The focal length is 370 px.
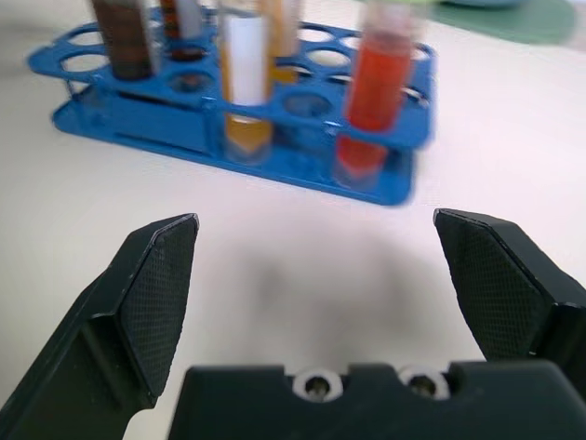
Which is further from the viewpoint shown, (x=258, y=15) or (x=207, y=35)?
(x=207, y=35)

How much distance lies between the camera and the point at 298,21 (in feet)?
0.75

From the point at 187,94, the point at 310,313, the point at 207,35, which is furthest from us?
the point at 207,35

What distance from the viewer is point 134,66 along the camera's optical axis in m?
0.20

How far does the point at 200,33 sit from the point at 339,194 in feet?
0.49

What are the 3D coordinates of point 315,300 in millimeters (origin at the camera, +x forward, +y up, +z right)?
(164, -36, 10)

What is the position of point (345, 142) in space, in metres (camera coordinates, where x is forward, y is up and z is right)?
(0.196, 0.041, 0.028)

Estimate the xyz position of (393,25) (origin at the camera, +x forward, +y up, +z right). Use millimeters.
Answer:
(151, 80, 42)

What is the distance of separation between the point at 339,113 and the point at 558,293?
0.15 metres

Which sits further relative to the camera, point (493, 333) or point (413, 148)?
point (413, 148)

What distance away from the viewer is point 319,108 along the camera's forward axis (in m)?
0.21

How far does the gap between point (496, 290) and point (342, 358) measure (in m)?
0.09

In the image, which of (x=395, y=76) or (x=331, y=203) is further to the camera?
(x=331, y=203)

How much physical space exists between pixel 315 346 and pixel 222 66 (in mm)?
141

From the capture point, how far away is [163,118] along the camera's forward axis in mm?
205

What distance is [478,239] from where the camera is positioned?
8.3 cm

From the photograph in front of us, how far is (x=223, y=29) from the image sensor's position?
16.9 cm

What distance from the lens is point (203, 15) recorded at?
0.816ft

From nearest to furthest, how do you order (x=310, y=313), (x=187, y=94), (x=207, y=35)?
1. (x=310, y=313)
2. (x=187, y=94)
3. (x=207, y=35)

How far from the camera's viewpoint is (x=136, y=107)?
204mm

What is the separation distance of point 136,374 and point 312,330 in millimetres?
98

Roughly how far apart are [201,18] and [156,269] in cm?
22.8

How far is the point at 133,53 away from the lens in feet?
0.64
